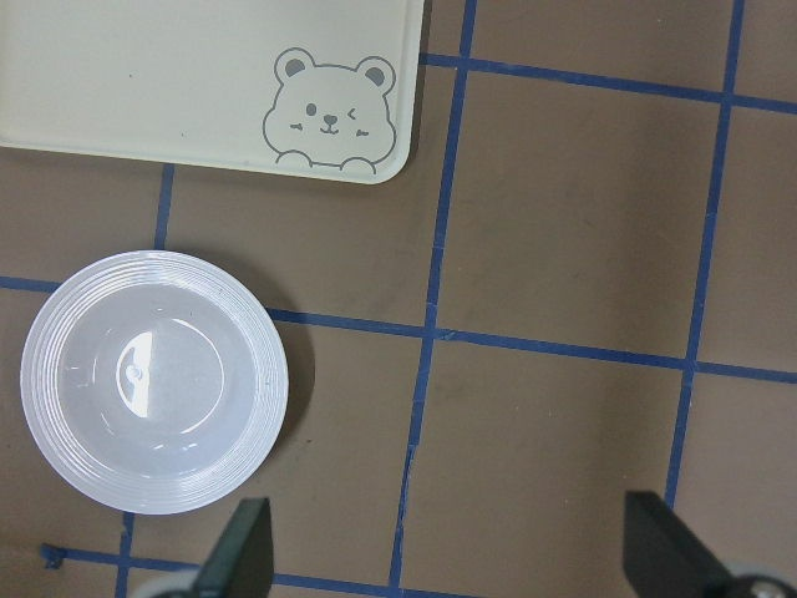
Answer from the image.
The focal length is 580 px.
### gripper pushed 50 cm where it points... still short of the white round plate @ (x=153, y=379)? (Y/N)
N.

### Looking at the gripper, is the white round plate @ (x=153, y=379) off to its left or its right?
Left.

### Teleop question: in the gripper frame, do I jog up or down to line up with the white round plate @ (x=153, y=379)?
Down.

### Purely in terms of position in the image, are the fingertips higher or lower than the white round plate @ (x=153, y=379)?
Lower.

